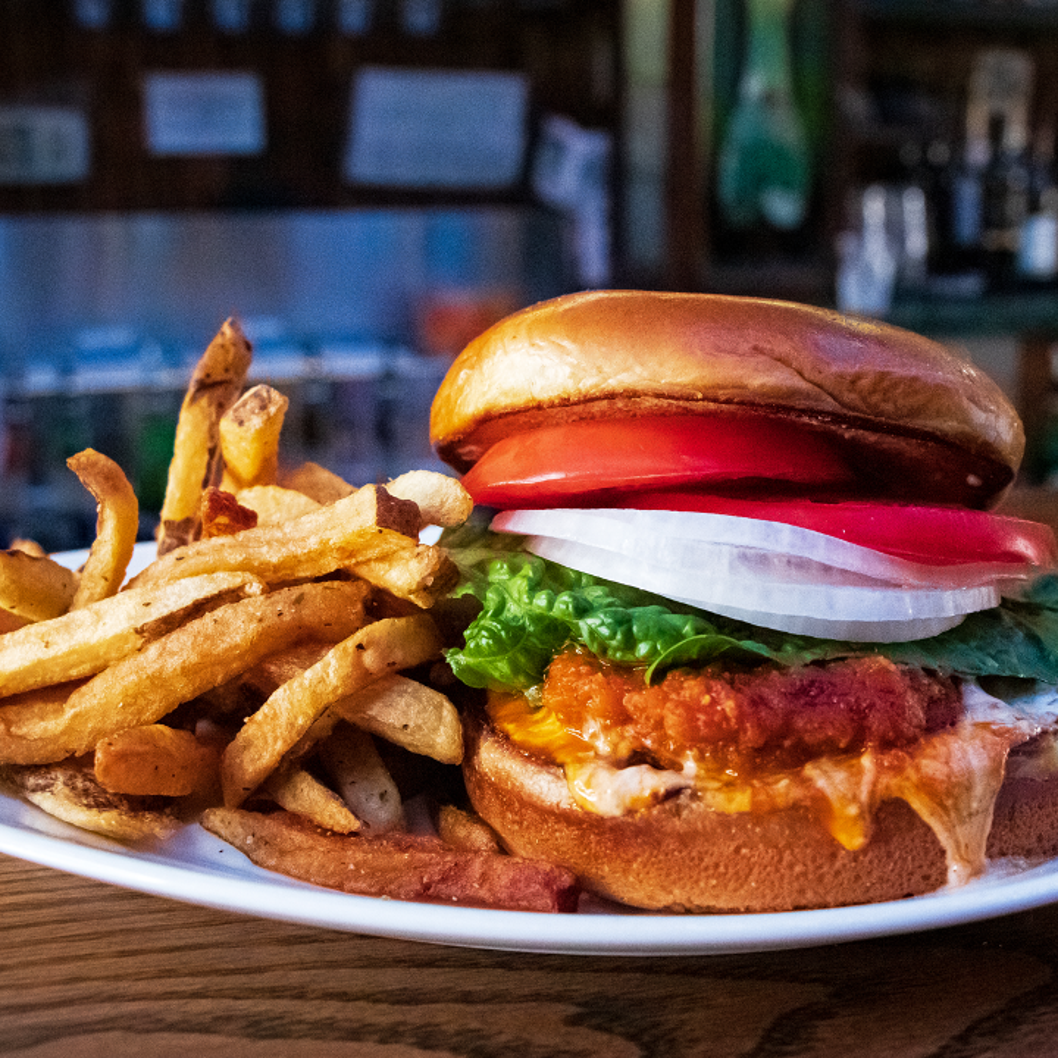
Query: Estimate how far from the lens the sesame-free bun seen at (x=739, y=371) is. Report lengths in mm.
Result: 345 mm.
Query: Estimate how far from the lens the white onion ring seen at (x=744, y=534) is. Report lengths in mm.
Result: 335 mm.
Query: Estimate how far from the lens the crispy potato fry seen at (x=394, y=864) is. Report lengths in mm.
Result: 325 mm.
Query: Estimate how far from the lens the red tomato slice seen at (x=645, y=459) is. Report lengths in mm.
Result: 345 mm.
